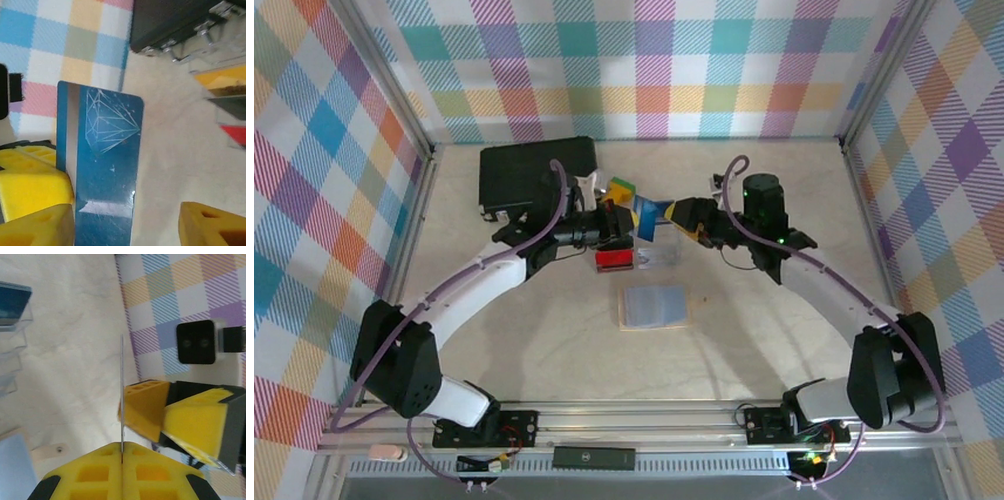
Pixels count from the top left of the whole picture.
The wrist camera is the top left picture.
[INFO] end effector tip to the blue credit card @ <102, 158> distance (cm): 2.9
